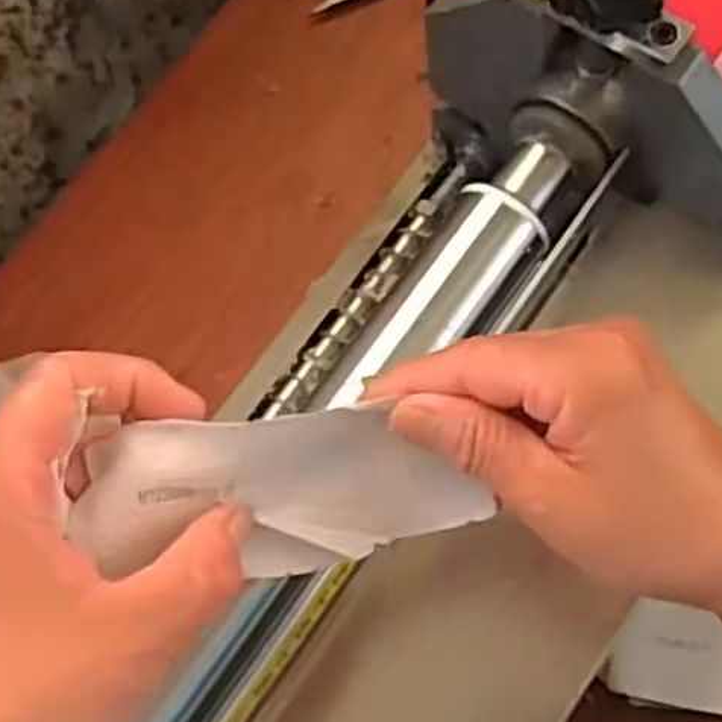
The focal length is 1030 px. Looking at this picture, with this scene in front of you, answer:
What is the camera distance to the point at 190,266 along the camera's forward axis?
2.247 feet

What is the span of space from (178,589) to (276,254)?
16.77 inches

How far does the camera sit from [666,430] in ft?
0.920

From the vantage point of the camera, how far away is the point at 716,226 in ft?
1.454

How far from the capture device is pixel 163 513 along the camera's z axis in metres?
0.295

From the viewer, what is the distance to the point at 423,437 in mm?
310

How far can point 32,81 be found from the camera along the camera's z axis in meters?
0.796

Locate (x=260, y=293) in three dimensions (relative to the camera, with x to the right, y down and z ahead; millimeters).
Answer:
(-62, -43, 666)

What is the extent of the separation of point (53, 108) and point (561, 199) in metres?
0.530

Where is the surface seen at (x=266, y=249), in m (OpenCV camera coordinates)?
(-0.059, -0.072, 0.681)

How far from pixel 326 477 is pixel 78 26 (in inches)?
23.72

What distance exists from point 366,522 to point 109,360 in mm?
91

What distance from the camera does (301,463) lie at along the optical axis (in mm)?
317

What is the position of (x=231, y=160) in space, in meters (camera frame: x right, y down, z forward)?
(-0.086, -0.136, 0.714)

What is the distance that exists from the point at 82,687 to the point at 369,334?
0.202m

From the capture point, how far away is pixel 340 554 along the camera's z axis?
31.6cm

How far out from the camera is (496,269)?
42.4cm
